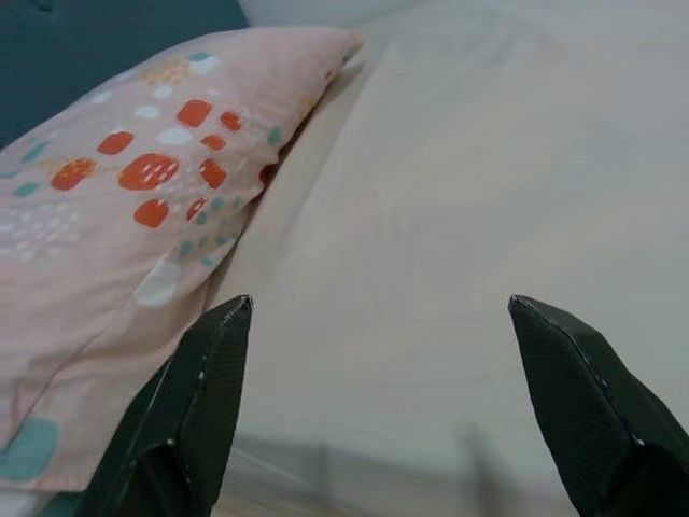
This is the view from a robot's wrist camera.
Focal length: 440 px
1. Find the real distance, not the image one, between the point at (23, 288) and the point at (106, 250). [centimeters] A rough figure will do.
Roughly 5 centimeters.
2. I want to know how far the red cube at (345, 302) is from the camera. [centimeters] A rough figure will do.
Not visible.
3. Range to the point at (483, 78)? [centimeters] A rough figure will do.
Roughly 51 centimeters.
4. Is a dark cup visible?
No.
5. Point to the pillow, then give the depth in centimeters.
(129, 205), 33 centimeters
